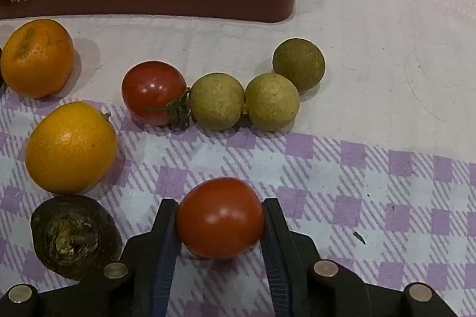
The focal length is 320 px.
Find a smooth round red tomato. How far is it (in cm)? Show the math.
Position in the image: (220, 216)
Edges: (177, 226), (263, 211)
Size in pixels = sqrt((263 - 177)^2 + (226 - 211)^2) = 87 px
Physical size ≈ 2.9 cm
Depth = focal length * physical size / size in pixels = 320 * 2.9 / 87 = 10.7 cm
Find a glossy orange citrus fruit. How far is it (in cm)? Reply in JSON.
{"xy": [70, 147], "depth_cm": 11.0}
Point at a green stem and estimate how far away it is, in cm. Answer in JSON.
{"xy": [179, 111], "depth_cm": 13.4}
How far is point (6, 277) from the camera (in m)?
0.113
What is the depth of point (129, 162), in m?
0.137
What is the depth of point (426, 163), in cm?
13.3
